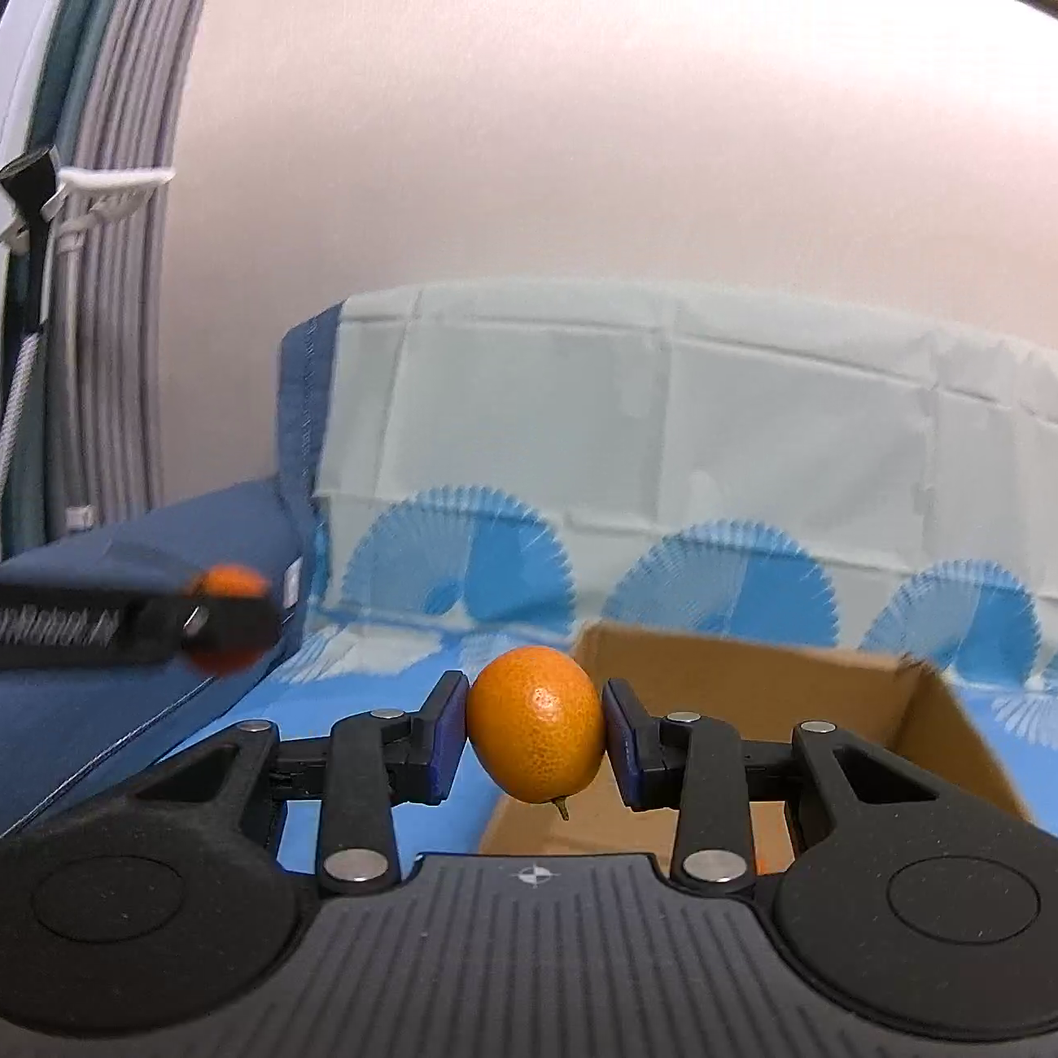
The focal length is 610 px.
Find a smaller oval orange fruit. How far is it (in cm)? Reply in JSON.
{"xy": [535, 729], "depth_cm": 12.1}
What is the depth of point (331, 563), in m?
0.696
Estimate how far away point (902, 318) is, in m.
0.591
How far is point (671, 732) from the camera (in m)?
0.101
